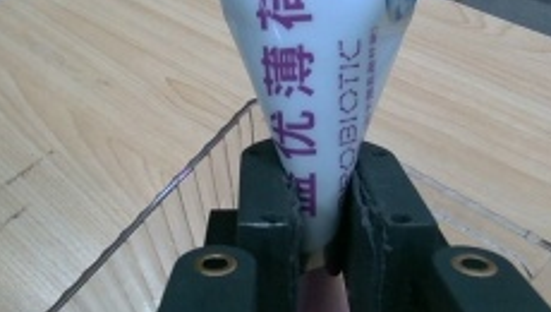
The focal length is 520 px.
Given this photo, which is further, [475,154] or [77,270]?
[475,154]

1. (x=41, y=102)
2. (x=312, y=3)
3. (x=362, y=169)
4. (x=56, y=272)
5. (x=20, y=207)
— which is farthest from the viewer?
(x=41, y=102)

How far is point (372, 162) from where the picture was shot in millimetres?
93

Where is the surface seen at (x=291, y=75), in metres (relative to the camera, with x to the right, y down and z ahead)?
(0.002, -0.011, 0.071)

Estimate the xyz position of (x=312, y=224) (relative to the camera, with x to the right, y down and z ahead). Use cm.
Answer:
(0.6, 1.1, 8.8)

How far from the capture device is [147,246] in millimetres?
130

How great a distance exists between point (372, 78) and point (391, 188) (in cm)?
1.9

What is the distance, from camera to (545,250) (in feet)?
0.384

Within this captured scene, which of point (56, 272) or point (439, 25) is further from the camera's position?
point (439, 25)

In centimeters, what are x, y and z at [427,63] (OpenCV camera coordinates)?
(9.6, -5.9, 33.0)

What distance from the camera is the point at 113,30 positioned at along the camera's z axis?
35.0 cm

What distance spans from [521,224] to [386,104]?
0.098 metres

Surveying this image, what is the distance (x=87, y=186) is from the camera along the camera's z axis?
0.882 ft

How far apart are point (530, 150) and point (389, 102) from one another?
0.081 metres

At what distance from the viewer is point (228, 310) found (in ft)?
0.200

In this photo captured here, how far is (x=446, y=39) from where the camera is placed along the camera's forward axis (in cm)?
34.5

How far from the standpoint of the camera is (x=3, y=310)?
0.226 metres

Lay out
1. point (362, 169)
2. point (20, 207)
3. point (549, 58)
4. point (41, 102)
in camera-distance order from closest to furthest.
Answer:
point (362, 169) → point (20, 207) → point (41, 102) → point (549, 58)

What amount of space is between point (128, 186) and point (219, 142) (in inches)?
5.75

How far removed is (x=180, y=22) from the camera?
355 millimetres

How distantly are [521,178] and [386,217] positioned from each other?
0.227 m

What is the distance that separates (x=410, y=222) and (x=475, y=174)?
0.218m

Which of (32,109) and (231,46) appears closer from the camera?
(32,109)
